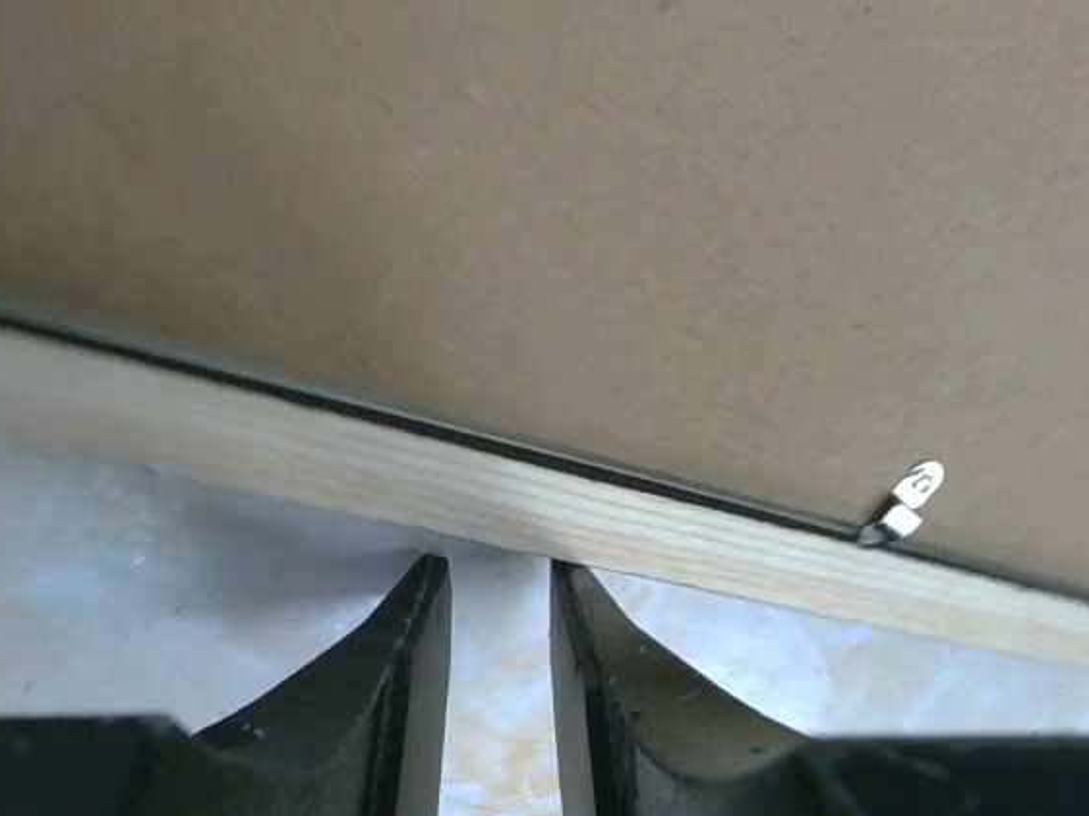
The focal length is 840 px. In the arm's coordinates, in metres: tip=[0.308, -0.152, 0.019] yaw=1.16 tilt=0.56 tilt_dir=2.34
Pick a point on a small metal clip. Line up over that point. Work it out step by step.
Small metal clip: pixel (898, 521)
Spot straight below the gripper: (492, 559)
Gap right in the picture: about 0.085 m
Gap up in the picture: about 0.000 m
Picture right, in the arm's axes = (cos(yaw), sin(yaw)) = (cos(1.16), sin(1.16)) = (0.399, 0.917)
Picture up, in the arm's axes = (-sin(yaw), cos(yaw)) = (-0.917, 0.399)
Move = gap right * picture right + gap up * picture up = 0.085 * (0.399, 0.917) + 0.000 * (-0.917, 0.399) = (0.034, 0.078) m
Goal = tip + move = (0.308, -0.152) + (0.034, 0.078) = (0.342, -0.074) m
Length of the move = sqrt(0.034^2 + 0.078^2) = 0.085 m
Already lined up (within 0.02 m)? 0.085 >= 0.02, so no
